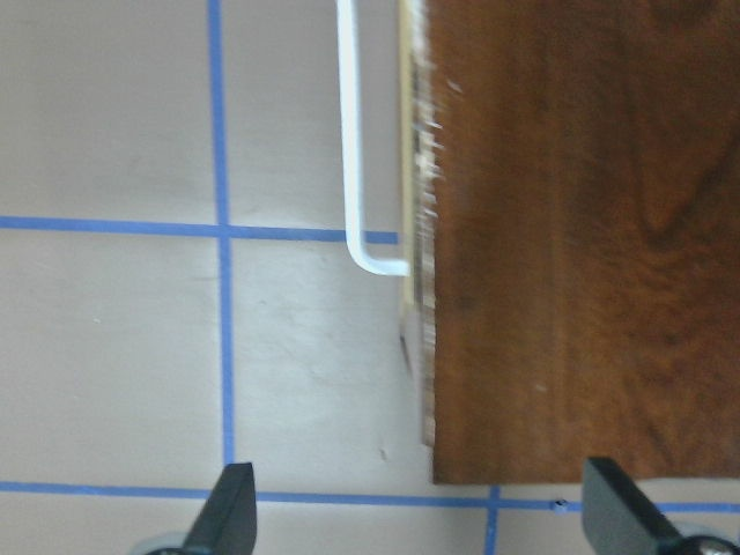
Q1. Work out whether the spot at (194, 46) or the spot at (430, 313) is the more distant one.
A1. The spot at (194, 46)

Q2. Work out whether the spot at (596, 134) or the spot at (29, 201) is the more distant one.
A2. The spot at (29, 201)

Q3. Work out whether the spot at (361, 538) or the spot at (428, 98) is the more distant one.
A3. The spot at (361, 538)

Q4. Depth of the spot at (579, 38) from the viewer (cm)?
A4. About 21.8 centimetres

